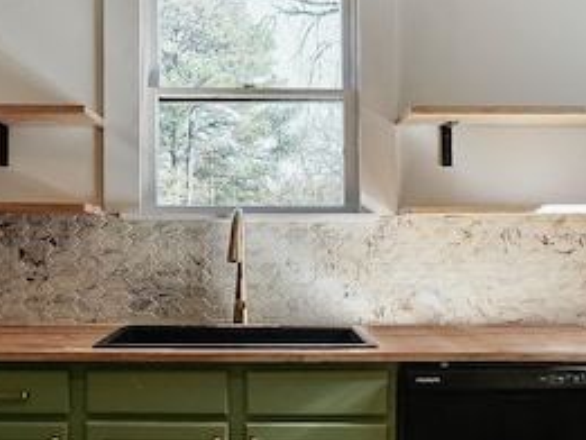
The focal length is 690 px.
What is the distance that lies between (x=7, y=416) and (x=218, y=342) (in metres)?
0.73

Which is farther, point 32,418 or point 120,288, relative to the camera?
point 120,288

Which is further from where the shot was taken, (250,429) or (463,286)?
(463,286)

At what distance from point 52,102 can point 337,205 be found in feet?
3.84

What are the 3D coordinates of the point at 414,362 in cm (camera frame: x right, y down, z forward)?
(36, 43, 208)

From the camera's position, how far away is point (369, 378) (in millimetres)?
2085

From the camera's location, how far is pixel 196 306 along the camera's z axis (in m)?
2.61

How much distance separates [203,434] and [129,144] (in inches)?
44.6

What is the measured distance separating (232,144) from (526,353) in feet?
4.32

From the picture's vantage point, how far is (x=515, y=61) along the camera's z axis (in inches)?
106

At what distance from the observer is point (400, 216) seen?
2.64m

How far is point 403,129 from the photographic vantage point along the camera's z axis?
266cm

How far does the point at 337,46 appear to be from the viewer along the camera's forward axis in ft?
8.92

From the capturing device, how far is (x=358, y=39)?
266cm

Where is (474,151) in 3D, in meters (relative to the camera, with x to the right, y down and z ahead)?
(0.70, -0.26, 2.68)

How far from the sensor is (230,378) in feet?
6.80

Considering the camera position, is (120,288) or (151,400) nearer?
(151,400)

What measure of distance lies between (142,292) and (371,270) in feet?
2.89

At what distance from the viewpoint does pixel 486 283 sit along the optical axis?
2.66m

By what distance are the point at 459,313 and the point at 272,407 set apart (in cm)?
93

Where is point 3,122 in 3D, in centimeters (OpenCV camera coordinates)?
(-106, -36, 248)
